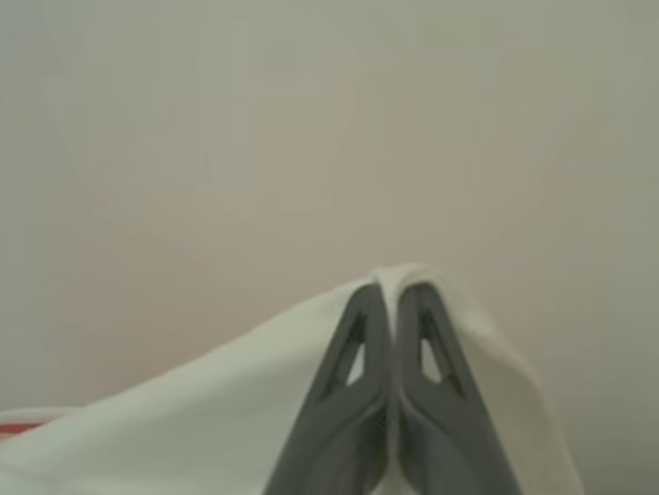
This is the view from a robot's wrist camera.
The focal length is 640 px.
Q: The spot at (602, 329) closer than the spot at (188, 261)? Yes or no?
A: yes
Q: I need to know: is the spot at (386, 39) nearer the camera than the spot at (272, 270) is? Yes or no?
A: yes
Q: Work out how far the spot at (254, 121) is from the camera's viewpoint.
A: 36.9 cm
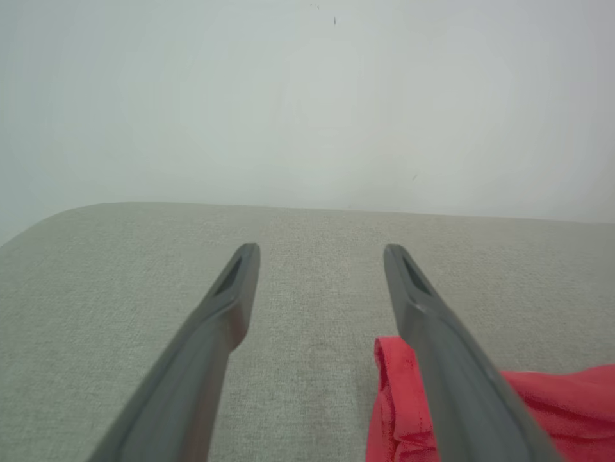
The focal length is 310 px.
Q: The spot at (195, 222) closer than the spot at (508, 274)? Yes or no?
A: no
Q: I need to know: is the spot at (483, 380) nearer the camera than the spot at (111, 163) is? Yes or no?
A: yes
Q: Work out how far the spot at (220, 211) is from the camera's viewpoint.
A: 41.9 cm
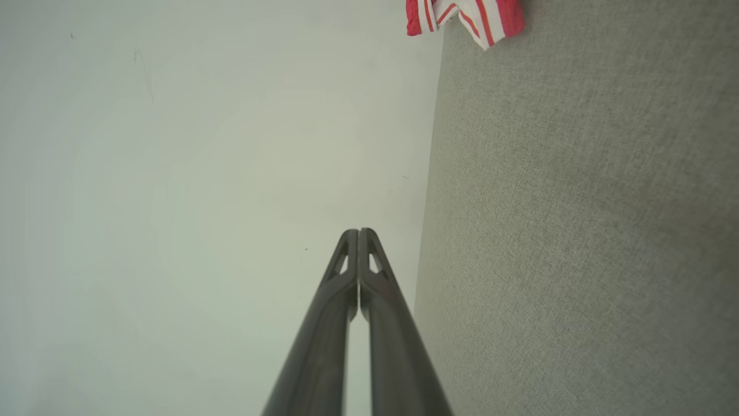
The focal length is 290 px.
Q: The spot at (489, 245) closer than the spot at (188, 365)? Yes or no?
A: yes
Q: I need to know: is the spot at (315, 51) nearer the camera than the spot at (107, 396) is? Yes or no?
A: yes
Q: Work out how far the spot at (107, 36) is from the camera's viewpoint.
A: 44.4 cm
